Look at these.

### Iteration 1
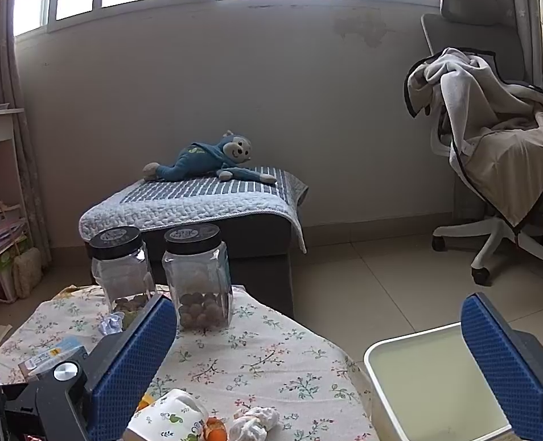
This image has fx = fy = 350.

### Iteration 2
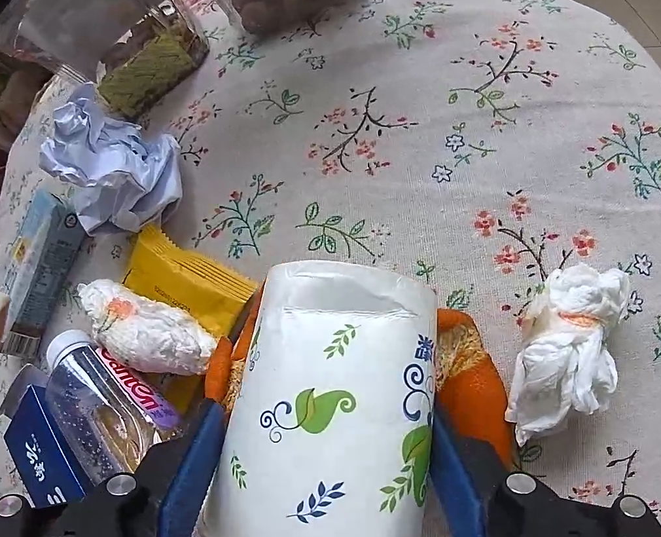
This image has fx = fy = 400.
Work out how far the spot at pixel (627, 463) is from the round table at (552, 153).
approx. 0.137m
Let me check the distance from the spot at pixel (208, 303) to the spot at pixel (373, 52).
approx. 0.163m
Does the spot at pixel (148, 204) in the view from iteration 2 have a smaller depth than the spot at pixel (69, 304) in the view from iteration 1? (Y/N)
Y
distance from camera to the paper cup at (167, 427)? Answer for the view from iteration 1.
approx. 0.293m
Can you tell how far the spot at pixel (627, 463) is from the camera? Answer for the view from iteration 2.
approx. 0.115m
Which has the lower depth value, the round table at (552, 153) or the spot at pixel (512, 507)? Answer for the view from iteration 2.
the spot at pixel (512, 507)
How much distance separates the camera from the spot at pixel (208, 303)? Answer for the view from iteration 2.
approx. 0.184m
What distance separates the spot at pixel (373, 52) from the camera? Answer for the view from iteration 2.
approx. 0.206m
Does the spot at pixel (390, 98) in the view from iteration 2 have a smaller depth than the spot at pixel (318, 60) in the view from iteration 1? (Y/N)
Y
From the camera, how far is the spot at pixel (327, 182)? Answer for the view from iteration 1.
approx. 1.443m
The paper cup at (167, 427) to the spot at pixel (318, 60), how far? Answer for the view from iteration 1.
approx. 1.332m
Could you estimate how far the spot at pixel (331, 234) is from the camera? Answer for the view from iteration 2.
approx. 0.185m
